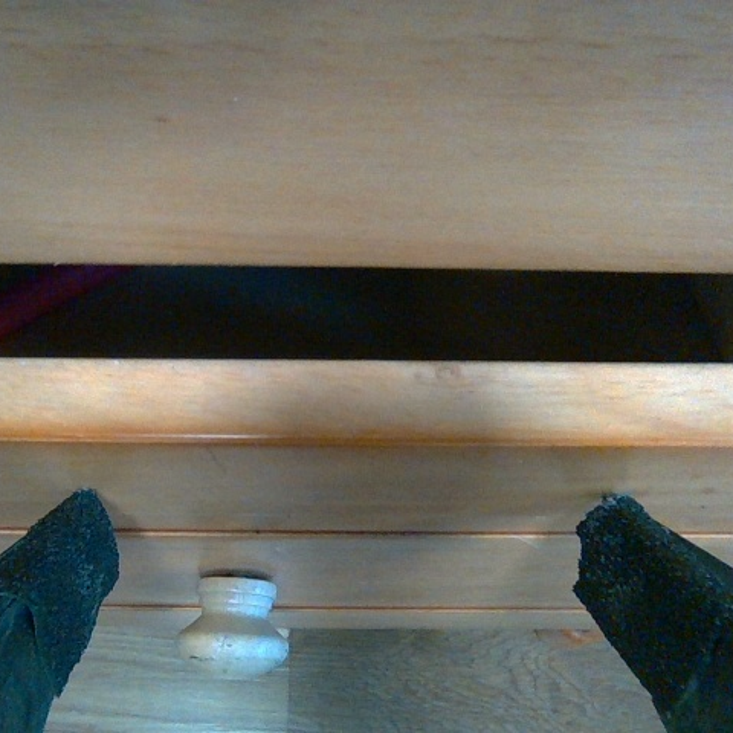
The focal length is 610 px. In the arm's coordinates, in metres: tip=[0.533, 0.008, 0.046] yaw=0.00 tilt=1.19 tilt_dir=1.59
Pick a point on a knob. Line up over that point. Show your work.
Knob: at (232, 623)
Going straight down, the gripper lands at: (331, 510)
Offset right in the picture ~ -0.018 m
Offset up in the picture ~ -0.010 m
Picture right, in the arm's axes = (cos(yaw), sin(yaw)) = (cos(0.00), sin(0.00)) = (1.000, 0.000)
Picture up, in the arm's axes = (-sin(yaw), cos(yaw)) = (0.000, 1.000)
Move = offset right * picture right + offset up * picture up = -0.018 * (1.000, 0.000) + (-0.010) * (0.000, 1.000) = (-0.018, -0.010) m
Goal = tip + move = (0.533, 0.008) + (-0.018, -0.010) = (0.515, -0.002) m
Distance to move = sqrt((-0.018)**2 + (-0.010)**2) = 0.021 m
Lined up before moving (within 0.02 m)? 0.021 >= 0.02, so no
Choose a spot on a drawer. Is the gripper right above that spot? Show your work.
Drawer: at (283, 400)
Going straight down, the gripper lands at: (331, 510)
Offset right in the picture ~ -0.007 m
Offset up in the picture ~ 0.001 m
Picture right, in the arm's axes = (cos(yaw), sin(yaw)) = (cos(0.00), sin(0.00)) = (1.000, 0.000)
Picture up, in the arm's axes = (-sin(yaw), cos(yaw)) = (0.000, 1.000)
Move = offset right * picture right + offset up * picture up = -0.007 * (1.000, 0.000) + 0.001 * (0.000, 1.000) = (-0.007, 0.001) m
Goal = tip + move = (0.533, 0.008) + (-0.007, 0.001) = (0.526, 0.009) m
Distance to move = sqrt((-0.007)**2 + 0.001**2) = 0.007 m
Lined up (within 0.02 m)? 0.007 < 0.02, so yes
